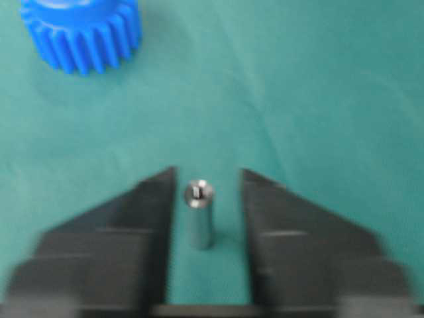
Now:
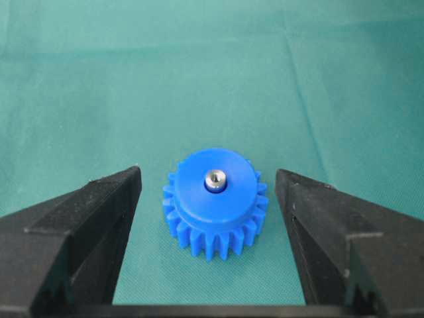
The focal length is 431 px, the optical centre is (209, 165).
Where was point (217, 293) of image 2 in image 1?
[95, 102]
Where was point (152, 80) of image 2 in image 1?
out of view
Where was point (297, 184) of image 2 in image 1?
on the gripper
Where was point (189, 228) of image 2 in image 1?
[49, 29]
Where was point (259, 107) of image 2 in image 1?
out of view
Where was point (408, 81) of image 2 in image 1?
out of view
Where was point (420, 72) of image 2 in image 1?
out of view
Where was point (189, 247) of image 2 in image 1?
[62, 67]
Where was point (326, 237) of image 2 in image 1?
on the gripper
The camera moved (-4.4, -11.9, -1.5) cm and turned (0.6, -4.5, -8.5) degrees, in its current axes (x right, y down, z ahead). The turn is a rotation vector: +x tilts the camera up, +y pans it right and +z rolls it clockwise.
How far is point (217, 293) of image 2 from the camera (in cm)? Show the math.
Same point in image 1: (95, 102)
Lens distortion: small
Without the rotation = (95, 102) rotated by (-0.6, 4.5, 8.5) degrees = (141, 94)
Parallax in y = 94 - 293 = -199 px
Pixels from centre = 94 - 165 = -71 px
Depth = (focal length × move down - pixels from centre × move ahead) / parallax = (431 × (-11.9) - (-71) × (-1.5)) / (-199) = (-5128.9 - 106.5) / (-199) = -5235.4 / (-199) = 26.3 cm
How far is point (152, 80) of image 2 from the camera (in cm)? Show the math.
Same point in image 1: out of view, so can't triangulate
Depth ≈ 34.8 cm
